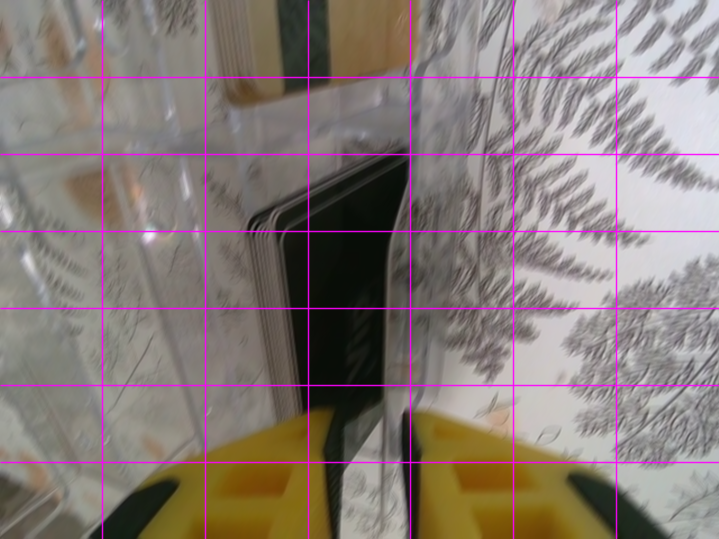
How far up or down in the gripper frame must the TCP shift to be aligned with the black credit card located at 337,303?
up: 2.2 cm
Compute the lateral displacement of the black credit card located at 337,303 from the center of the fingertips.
left: 0.8 cm
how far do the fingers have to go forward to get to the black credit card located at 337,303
1.6 cm
